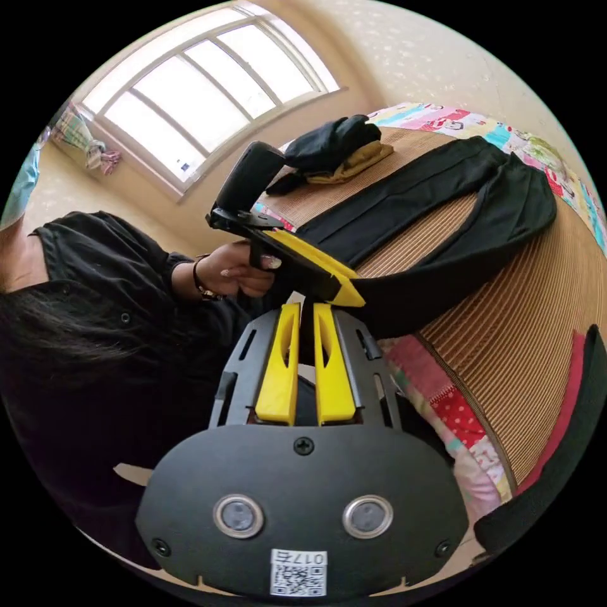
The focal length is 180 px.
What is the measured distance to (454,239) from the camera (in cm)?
23.7
